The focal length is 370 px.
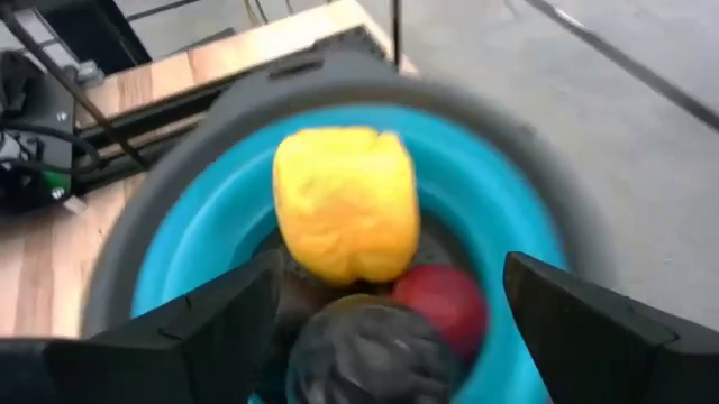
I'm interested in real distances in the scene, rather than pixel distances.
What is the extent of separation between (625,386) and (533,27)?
1986mm

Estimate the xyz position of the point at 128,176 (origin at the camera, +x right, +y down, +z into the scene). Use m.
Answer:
(-0.220, -0.025, 0.345)

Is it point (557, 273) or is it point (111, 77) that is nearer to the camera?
point (557, 273)

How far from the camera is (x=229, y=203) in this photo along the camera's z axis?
0.187 metres

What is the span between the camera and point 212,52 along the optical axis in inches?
17.19

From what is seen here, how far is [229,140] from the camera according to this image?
0.189m

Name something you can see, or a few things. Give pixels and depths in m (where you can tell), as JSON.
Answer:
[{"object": "near-black fruit", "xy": [365, 354]}, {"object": "blue bowl", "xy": [169, 258], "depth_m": 0.168}, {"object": "red fruit", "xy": [447, 303]}, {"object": "yellow fruit", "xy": [346, 204], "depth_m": 0.152}]

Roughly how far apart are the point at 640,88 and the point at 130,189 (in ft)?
5.763

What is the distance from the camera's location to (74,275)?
11.51 inches

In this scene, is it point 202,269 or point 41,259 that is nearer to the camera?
point 202,269

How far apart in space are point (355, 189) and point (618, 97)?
165.8cm

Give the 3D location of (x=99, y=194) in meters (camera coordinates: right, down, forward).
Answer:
(-0.243, -0.008, 0.337)

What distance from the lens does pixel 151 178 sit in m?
0.177

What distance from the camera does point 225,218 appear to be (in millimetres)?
187

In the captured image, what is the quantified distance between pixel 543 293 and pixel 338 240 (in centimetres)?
8.6

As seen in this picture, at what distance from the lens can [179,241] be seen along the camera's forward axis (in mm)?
173

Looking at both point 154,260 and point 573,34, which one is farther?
point 573,34

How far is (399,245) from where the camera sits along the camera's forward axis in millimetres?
157
